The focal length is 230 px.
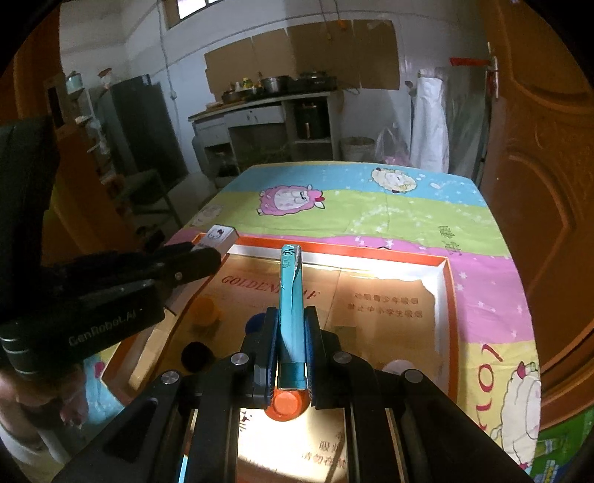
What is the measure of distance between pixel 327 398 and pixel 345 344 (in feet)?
0.336

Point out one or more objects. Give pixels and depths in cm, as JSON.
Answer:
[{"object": "glossy teal paper box", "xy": [291, 305], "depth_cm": 11.1}]

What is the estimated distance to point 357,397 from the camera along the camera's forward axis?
2.25 inches

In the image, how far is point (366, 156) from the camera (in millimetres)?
1459

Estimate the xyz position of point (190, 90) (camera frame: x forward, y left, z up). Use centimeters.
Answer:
(184.8, 111.7, 179.2)

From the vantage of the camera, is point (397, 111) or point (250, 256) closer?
point (250, 256)

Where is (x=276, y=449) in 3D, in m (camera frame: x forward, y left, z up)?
(0.125, 0.012, -0.145)

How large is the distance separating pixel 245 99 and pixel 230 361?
5.933 ft

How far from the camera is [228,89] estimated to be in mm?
1763

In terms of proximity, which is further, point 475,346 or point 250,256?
point 250,256

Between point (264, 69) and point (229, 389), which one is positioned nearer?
point (229, 389)

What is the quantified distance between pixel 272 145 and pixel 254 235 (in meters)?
1.656

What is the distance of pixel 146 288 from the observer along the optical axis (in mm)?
80

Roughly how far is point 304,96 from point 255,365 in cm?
158.7

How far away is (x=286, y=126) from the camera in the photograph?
145.7cm

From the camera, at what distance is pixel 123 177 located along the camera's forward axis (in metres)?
1.103

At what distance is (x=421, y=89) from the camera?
0.847 metres

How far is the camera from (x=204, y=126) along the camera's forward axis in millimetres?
1612
